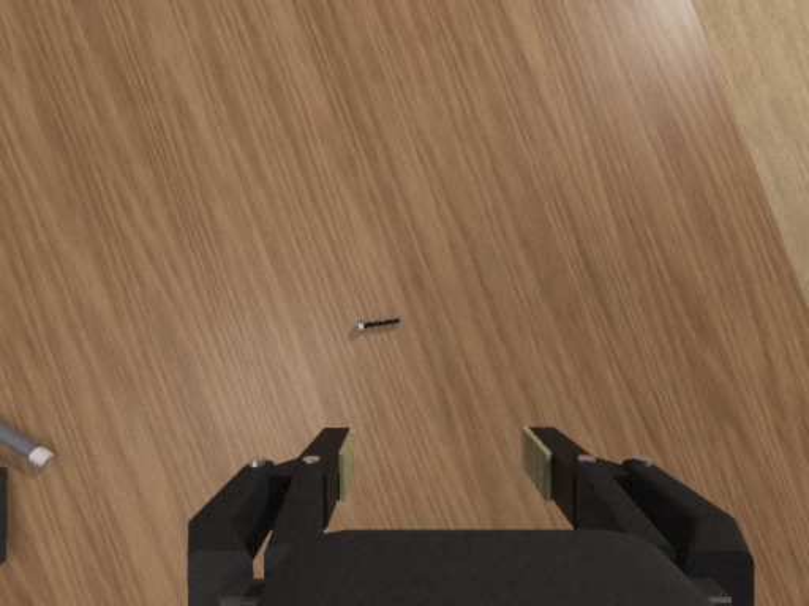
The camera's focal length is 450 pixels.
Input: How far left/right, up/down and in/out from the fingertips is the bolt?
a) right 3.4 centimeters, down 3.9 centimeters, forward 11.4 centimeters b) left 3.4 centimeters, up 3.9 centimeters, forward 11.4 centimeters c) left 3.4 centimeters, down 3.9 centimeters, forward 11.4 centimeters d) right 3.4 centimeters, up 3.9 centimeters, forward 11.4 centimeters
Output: b
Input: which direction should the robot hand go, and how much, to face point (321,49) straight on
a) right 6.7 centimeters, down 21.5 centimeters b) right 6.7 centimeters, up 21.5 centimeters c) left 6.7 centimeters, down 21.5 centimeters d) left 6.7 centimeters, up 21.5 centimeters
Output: d
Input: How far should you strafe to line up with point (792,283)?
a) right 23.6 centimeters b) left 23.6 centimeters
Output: a
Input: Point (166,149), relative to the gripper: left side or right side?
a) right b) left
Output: b
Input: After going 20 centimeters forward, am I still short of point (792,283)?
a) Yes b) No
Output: b
